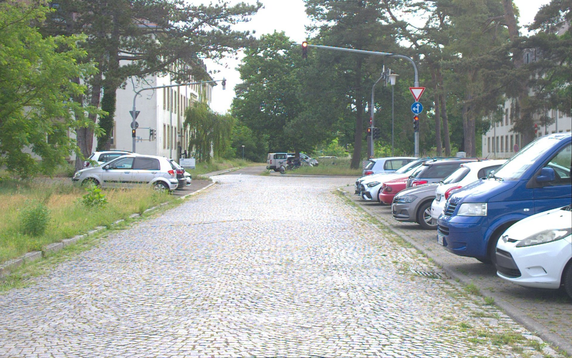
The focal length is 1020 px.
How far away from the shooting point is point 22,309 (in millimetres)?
10573

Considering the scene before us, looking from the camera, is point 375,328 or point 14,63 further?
point 14,63

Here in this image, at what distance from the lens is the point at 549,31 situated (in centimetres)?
3724

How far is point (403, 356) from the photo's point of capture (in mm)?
8019

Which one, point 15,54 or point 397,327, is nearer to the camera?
point 397,327

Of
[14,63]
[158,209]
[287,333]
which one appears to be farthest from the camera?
[14,63]

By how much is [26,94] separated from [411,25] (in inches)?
1804

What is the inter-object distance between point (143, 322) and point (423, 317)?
2769mm

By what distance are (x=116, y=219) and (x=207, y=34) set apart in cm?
3521

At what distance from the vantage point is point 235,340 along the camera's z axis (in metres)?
8.53

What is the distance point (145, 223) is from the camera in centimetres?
2382

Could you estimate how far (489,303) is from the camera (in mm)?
11506

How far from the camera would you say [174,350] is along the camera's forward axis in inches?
320

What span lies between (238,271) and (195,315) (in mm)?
3663

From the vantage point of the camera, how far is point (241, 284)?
482 inches

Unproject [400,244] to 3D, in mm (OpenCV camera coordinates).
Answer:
(2144, 1261, 18862)

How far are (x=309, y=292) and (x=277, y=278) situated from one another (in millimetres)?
1638

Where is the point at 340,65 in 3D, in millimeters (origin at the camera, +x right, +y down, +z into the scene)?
(4344, -8386, 78406)

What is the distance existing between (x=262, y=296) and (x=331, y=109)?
68521mm

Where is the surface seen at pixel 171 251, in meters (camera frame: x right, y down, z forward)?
(-1.81, 1.21, 16.40)

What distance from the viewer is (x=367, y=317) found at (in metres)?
10.2

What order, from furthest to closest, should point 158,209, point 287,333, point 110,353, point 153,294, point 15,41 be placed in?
1. point 15,41
2. point 158,209
3. point 153,294
4. point 287,333
5. point 110,353

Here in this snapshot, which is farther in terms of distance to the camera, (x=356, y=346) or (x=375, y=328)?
(x=375, y=328)
